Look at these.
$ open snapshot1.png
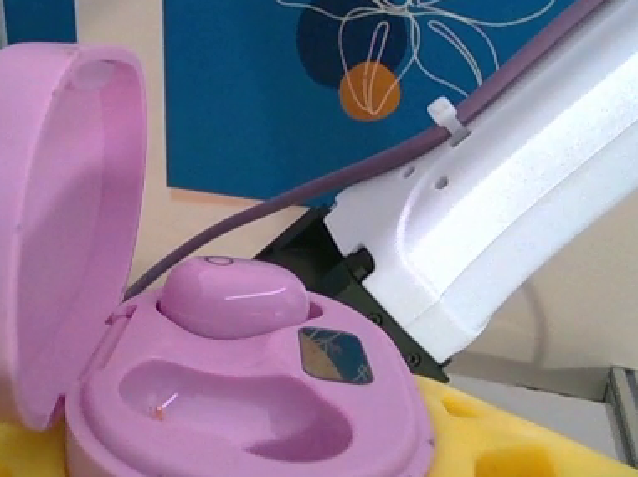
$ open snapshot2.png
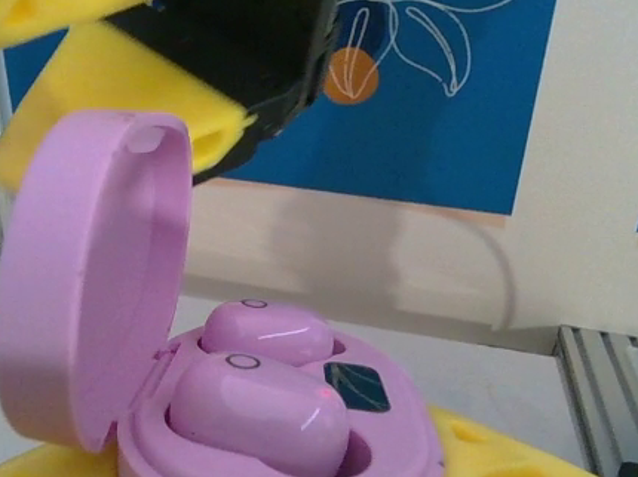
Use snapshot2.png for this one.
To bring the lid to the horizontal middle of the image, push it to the right.
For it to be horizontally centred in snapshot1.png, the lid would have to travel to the right.
